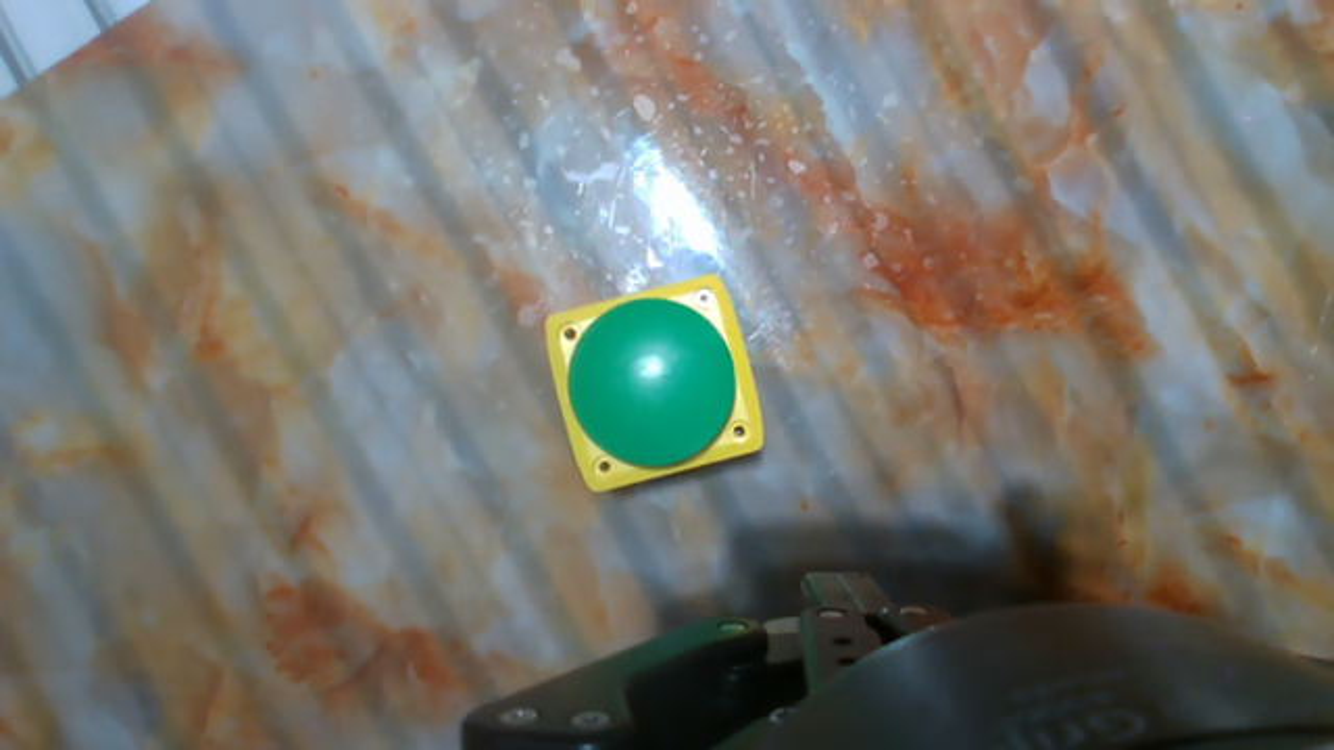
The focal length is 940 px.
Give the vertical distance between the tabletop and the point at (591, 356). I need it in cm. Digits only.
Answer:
8.9
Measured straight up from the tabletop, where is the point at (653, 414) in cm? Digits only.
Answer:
9.0
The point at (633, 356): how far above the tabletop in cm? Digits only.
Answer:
9.1
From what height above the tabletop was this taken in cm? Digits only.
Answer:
42.2
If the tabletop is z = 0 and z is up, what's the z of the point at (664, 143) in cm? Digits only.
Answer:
0.0
